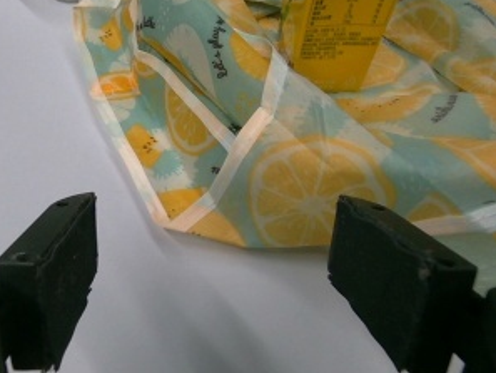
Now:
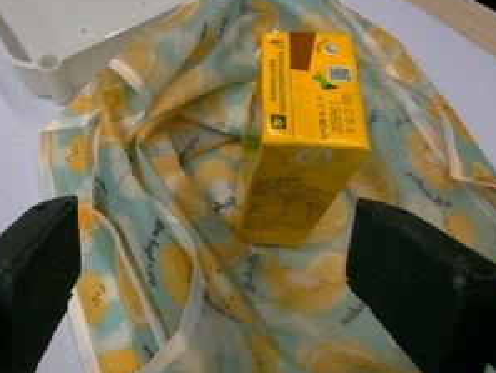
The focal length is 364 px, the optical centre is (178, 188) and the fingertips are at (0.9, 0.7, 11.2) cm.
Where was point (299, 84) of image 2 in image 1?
out of view
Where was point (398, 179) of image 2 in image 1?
[455, 10]
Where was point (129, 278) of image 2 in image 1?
[187, 109]
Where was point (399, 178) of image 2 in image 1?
[456, 8]
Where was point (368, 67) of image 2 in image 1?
out of view
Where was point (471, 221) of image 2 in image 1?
out of view
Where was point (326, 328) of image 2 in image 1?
[416, 128]
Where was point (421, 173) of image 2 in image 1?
[479, 2]
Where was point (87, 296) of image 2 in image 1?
[138, 145]
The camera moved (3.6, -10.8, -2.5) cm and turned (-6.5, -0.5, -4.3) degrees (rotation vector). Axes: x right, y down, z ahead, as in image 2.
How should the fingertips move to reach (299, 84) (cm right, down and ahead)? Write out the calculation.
Match in image 1: out of view, so can't triangulate
Depth by eye ≈ 14.9 cm
Right of the camera = (x - centre x) × depth / focal length = (299 - 178) × 14.9 / 364 = 5.0 cm
Down from the camera = (y - centre y) × depth / focal length = (84 - 188) × 14.9 / 364 = -4.3 cm
From the fingertips = (right, down, depth) - fingertips = (5.0, -4.3, 14.9) - (0.9, 0.7, 11.2) = (4.1, -5.0, 3.7) cm
Would the fingertips close on that exact spot? no
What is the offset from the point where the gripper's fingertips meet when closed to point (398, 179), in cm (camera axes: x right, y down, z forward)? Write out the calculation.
Match in image 1: (455, 10)
Lens distortion: small
Corrected for the turn = (455, 10) rotated by (6.5, 0.5, 4.3) degrees = (493, -22)
Parallax in y = -22 - 179 = -201 px
Pixels from centre = -22 - 188 = -210 px
Depth = (focal length × move down - pixels from centre × move ahead) / parallax = (364 × (-10.8) - (-210) × (-2.5)) / (-201) = (-3931.2 - 525) / (-201) = -4456.2 / (-201) = 22.2 cm
Right of the camera = (x - centre x) × depth / focal length = (398 - 178) × 22.2 / 364 = 13.4 cm
Down from the camera = (y - centre y) × depth / focal length = (179 - 188) × 22.2 / 364 = -0.5 cm
From the fingertips = (right, down, depth) - fingertips = (13.4, -0.5, 22.2) - (0.9, 0.7, 11.2) = (12.5, -1.2, 11.0) cm
Would the fingertips close on that exact spot? no
